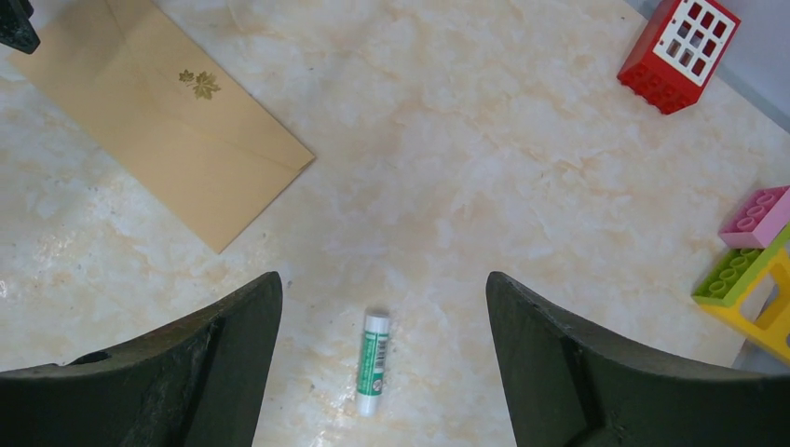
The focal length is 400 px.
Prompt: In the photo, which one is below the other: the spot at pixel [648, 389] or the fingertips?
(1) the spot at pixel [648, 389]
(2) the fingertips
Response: 1

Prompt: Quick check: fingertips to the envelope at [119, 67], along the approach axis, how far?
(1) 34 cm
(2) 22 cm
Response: 2

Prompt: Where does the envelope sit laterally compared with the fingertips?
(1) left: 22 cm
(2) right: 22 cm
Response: 1

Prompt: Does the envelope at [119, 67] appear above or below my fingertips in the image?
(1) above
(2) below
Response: 1

